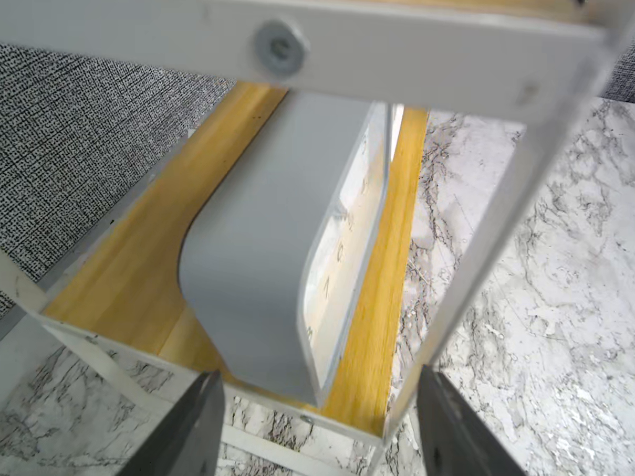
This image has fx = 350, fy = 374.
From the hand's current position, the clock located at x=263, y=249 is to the left.
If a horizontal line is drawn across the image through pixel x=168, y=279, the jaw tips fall below it.
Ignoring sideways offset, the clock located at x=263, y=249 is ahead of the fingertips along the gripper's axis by 0.023 metres.
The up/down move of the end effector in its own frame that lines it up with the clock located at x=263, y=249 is 0.026 metres up.
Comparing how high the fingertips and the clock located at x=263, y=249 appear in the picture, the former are lower.
